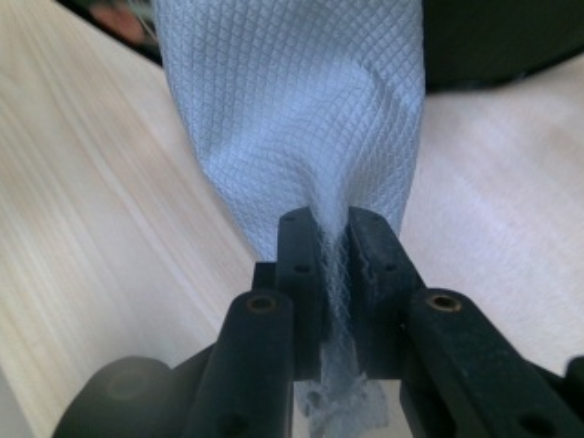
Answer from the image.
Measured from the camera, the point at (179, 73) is 0.10 m away.
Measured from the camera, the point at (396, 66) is 0.10 m away.
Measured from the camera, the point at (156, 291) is 0.16 m away.
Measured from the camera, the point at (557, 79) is 0.14 m away.
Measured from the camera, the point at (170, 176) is 0.16 m away.
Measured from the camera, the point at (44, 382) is 0.16 m away.
